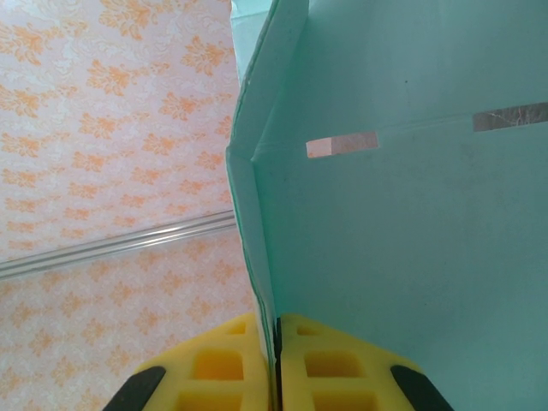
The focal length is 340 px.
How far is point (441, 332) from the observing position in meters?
0.116

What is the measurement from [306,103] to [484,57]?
0.060m

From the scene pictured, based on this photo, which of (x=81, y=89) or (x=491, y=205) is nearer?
(x=491, y=205)

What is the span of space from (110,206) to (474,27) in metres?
0.712

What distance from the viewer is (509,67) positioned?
10.6 cm

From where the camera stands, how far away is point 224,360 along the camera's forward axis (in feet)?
0.232

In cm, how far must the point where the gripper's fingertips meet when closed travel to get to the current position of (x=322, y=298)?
2.0

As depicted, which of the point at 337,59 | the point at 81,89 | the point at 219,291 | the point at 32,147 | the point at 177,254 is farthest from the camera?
the point at 177,254

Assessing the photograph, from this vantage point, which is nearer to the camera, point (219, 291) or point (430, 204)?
point (430, 204)

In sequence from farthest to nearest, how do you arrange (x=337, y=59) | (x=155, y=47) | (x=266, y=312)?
(x=155, y=47) > (x=337, y=59) > (x=266, y=312)

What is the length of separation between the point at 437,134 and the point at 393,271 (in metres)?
0.047

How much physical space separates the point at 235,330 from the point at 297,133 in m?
0.057

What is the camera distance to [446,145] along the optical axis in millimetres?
108

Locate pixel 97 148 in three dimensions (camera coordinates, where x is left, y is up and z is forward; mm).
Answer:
(287, 86, 529)

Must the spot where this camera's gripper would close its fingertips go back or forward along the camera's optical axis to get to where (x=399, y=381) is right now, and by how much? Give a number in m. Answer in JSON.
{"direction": "back", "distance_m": 0.035}

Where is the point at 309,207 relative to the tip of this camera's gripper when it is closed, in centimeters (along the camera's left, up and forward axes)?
(-1.0, 3.4, 1.0)

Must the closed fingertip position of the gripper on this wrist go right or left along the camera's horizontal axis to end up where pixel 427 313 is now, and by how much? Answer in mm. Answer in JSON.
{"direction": "right", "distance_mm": 51}

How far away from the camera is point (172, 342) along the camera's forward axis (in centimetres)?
70.0

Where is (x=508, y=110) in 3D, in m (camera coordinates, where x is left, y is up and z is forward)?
(-0.075, 0.030, 0.108)

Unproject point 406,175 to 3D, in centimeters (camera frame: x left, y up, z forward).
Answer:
(-4.1, 0.9, 10.7)

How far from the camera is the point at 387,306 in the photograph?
111mm

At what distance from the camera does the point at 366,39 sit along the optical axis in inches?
3.94

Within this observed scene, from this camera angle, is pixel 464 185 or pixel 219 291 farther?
pixel 219 291

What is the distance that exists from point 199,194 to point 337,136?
0.632m

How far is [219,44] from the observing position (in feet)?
1.334

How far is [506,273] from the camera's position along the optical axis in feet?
0.379
